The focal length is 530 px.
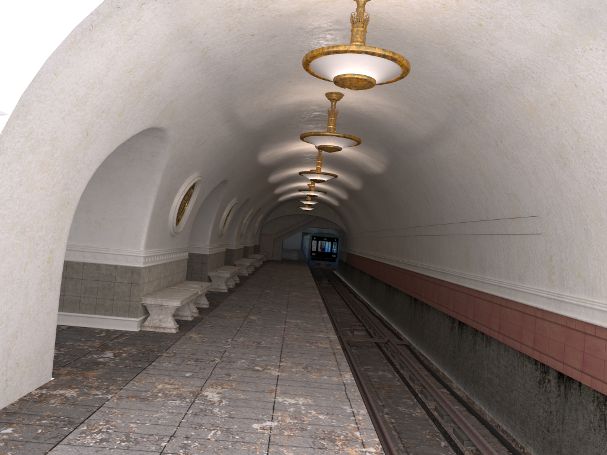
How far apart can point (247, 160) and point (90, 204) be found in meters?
5.08

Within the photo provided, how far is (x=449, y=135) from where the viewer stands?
8.13m

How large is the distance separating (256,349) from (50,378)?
9.55ft

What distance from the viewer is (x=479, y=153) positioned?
7680 millimetres

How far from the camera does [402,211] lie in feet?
48.5

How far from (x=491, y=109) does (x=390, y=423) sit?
4.93 meters

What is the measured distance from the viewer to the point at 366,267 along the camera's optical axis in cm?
2384

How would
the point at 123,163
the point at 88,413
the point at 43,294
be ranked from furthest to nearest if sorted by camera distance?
the point at 123,163
the point at 43,294
the point at 88,413

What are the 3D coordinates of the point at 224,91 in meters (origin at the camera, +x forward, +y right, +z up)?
(7.04, -1.06, 1.82)

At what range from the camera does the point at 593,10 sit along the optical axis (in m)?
3.94

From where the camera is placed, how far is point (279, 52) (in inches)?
253

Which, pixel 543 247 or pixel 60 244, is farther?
pixel 543 247

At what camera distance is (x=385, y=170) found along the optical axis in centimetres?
1323

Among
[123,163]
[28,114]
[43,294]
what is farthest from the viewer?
[123,163]

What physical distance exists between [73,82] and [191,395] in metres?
3.05

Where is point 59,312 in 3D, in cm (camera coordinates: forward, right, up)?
(797, -370, -129)

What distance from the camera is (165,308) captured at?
26.6 ft

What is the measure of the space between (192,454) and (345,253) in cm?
3094

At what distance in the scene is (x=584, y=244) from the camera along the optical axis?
5.85m

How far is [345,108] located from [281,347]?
172 inches

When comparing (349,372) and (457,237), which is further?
(457,237)

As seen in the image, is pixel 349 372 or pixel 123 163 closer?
pixel 349 372

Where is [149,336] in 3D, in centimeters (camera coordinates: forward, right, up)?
(765, -224, -159)
